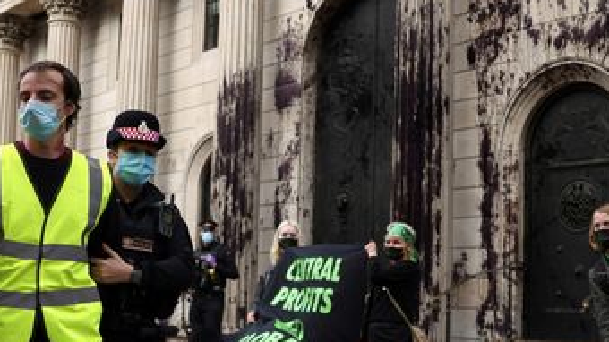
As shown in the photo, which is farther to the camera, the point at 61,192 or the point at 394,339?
the point at 394,339

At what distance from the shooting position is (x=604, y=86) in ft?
38.9

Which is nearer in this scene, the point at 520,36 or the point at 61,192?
the point at 61,192

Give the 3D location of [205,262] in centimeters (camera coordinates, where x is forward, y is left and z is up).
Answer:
(628, 69, -64)

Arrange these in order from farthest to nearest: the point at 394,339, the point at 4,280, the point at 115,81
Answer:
1. the point at 115,81
2. the point at 394,339
3. the point at 4,280

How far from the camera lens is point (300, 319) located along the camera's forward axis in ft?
26.5

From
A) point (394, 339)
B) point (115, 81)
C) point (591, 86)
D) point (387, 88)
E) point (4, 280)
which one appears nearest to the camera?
point (4, 280)

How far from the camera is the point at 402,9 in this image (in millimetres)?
13665

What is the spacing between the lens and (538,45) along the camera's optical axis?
12.6m

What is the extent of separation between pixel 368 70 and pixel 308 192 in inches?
96.6

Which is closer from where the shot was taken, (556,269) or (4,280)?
(4,280)

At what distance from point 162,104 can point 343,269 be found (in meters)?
13.1

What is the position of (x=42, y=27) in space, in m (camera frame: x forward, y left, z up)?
(26.12, 7.46, 4.06)

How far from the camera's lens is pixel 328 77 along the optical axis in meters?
16.7

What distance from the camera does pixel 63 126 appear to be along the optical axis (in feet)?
12.0

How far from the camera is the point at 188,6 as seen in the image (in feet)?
65.9

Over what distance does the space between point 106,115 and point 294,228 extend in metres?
14.0

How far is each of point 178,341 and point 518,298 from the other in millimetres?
7612

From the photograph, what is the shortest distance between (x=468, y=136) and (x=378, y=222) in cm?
257

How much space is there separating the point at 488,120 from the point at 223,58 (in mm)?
6009

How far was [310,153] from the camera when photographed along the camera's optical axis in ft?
54.4

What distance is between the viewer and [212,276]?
12172 millimetres

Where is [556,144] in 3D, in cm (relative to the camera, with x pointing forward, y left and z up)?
(1257, -355, 38)
